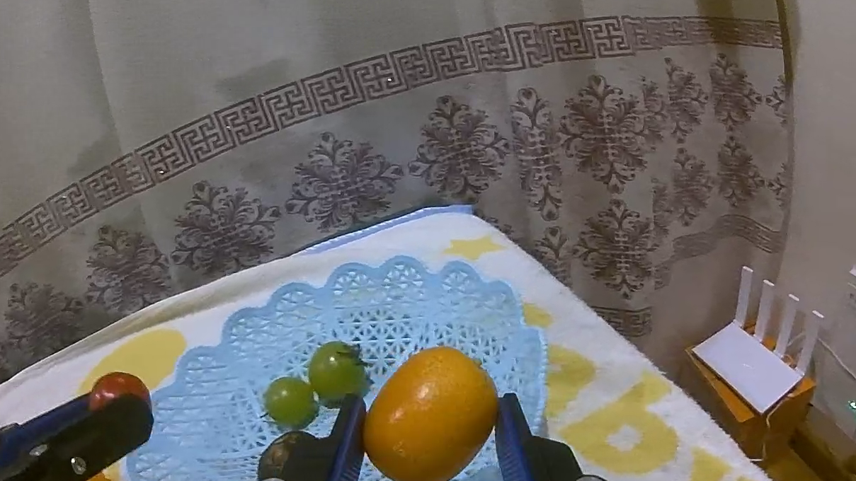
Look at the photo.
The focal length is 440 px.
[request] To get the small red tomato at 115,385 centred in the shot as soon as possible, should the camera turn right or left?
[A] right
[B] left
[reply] [B]
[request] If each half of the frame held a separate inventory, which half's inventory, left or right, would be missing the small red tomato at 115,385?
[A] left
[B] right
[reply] [B]
